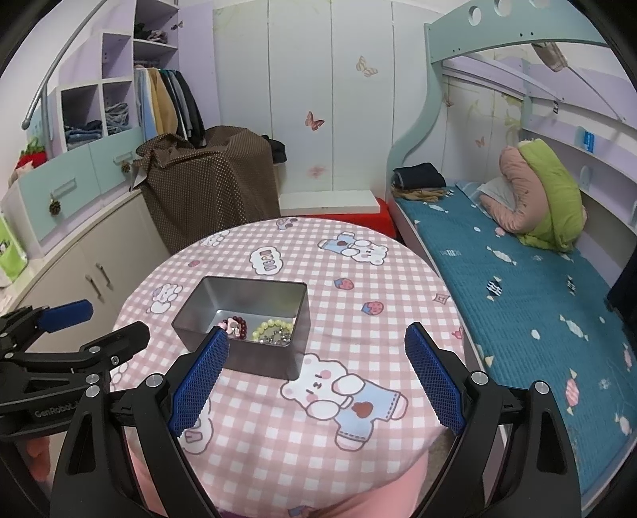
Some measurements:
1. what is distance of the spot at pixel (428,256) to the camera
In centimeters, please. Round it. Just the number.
100
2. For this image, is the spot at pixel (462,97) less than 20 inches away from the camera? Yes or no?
No
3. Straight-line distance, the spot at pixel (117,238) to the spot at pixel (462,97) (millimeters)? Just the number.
2160
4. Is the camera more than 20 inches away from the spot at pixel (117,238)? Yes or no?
Yes
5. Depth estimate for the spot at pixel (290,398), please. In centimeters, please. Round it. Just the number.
24
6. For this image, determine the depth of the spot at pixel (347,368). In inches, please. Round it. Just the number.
11
